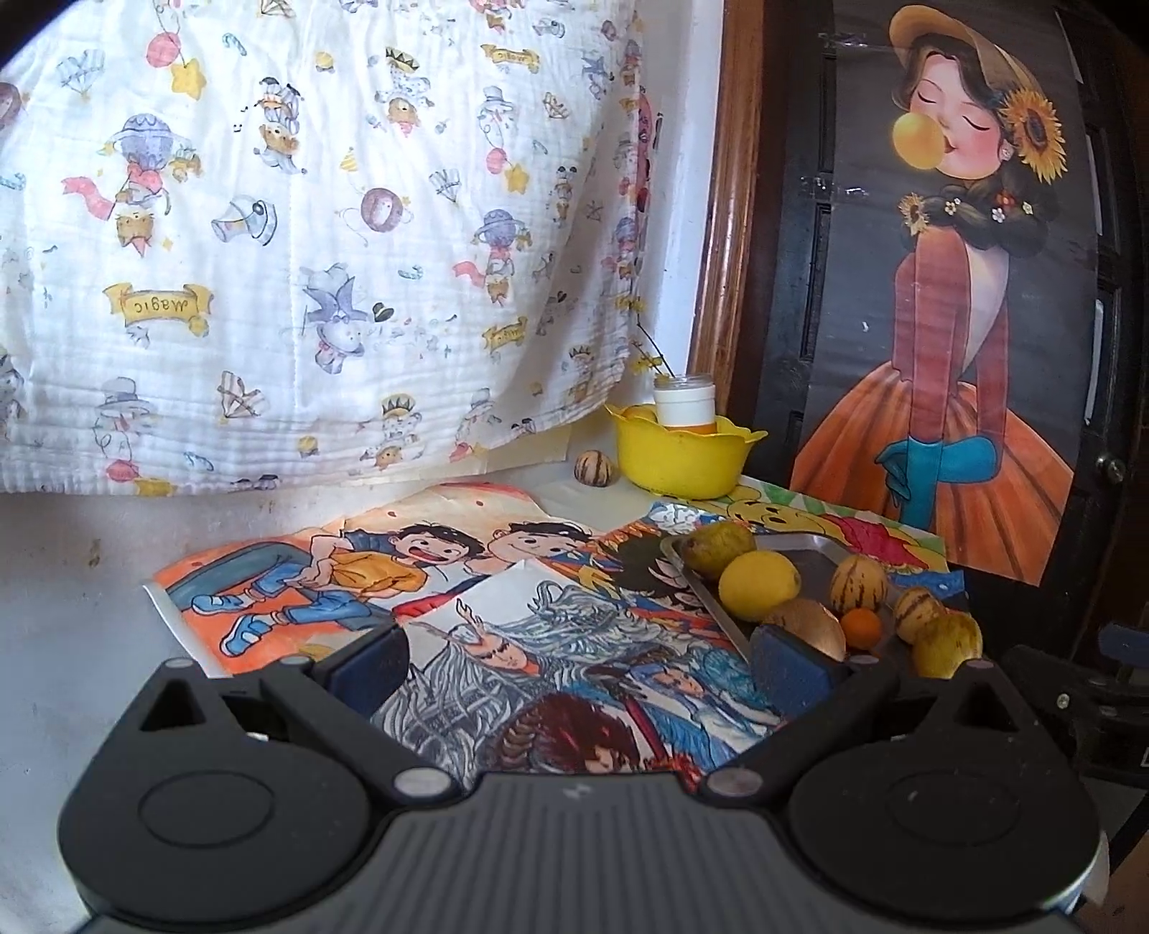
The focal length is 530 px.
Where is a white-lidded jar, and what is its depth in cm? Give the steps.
Position in the image: (684, 400)
Edges: (655, 404), (714, 404)
Apparent size = 714 - 655 = 59 px
Physical size ≈ 7.8 cm
Distance from the camera = focal length * physical size / apparent size = 530 * 7.8 / 59 = 70.1 cm
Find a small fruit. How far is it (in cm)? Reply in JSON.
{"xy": [755, 582], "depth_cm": 36.3}
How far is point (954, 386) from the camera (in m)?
0.80
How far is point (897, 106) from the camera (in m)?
0.71
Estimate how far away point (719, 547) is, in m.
0.42
